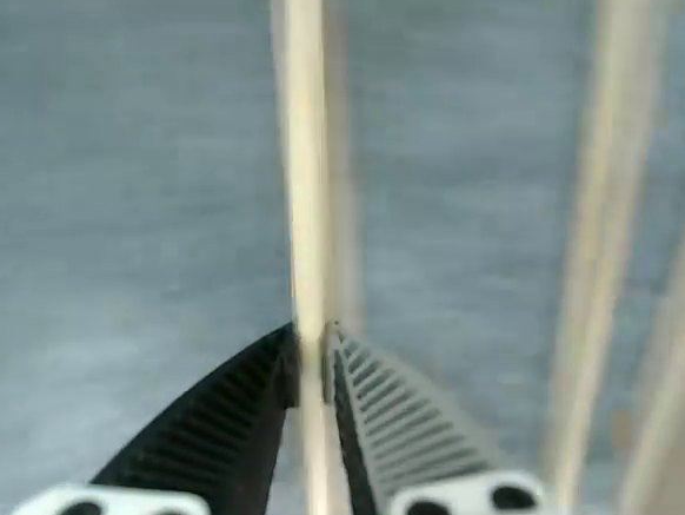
* **point (62, 219) z distance from camera:** 12.4 cm
* **point (65, 91) depth value:** 11.3 cm
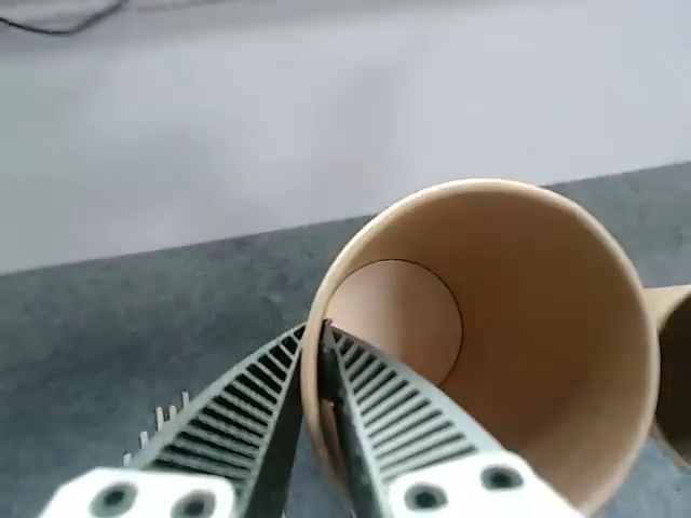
* **point (127, 312) z distance from camera:** 44.2 cm
* **point (596, 200) depth value:** 53.9 cm
